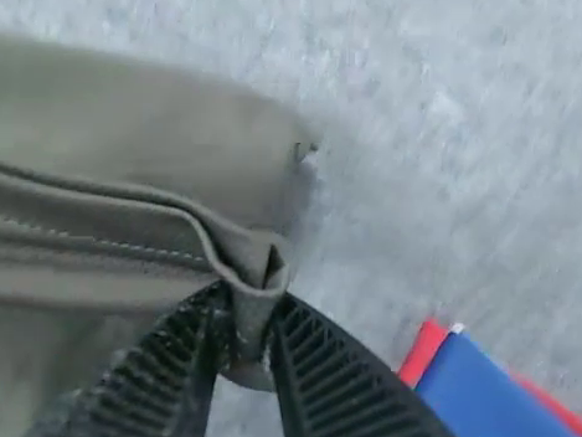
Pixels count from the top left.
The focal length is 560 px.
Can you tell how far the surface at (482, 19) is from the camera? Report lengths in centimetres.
Approx. 27.4 centimetres
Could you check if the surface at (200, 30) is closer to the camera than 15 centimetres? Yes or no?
No
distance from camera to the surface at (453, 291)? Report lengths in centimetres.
Approx. 27.2 centimetres
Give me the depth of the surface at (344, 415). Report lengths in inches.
Approx. 3.6 inches
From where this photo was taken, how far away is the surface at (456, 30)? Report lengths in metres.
Approx. 0.271 metres
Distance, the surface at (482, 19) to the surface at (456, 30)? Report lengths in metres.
Approx. 0.015 metres
